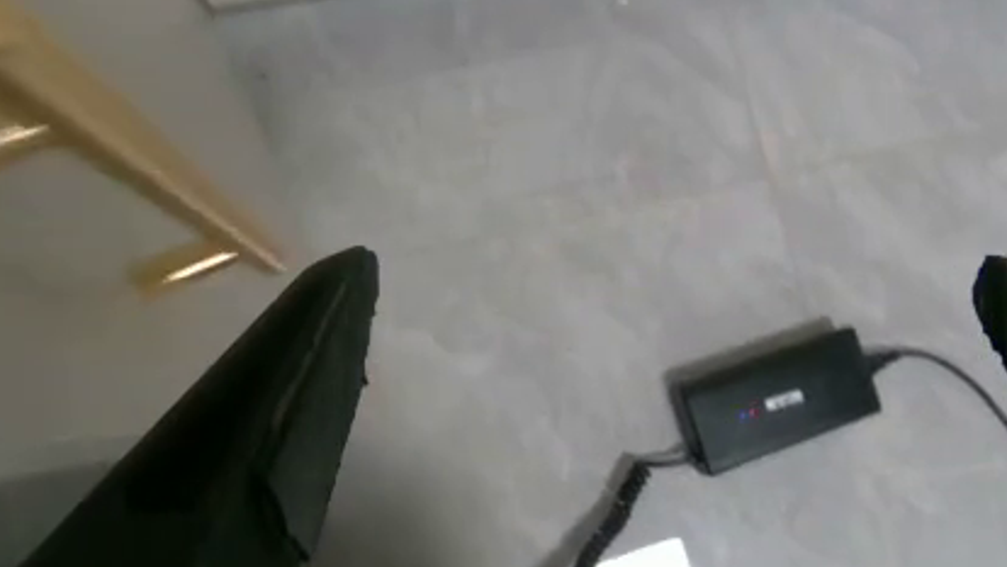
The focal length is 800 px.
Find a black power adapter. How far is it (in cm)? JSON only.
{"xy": [786, 393], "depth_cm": 85.0}
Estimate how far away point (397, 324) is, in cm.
81.0
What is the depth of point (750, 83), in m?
0.92
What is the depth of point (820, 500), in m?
0.88
